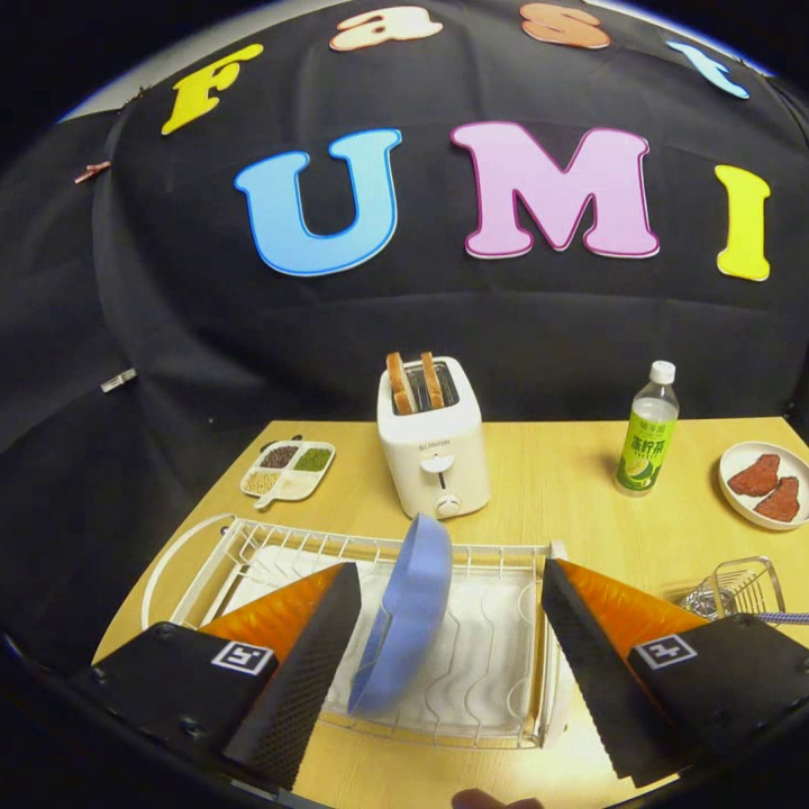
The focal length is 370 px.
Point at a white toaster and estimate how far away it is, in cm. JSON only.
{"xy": [432, 439], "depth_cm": 40.5}
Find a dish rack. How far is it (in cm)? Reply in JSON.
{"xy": [487, 694], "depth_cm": 25.5}
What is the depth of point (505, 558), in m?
0.409
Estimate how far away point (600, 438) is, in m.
0.607
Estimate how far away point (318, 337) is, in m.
0.659
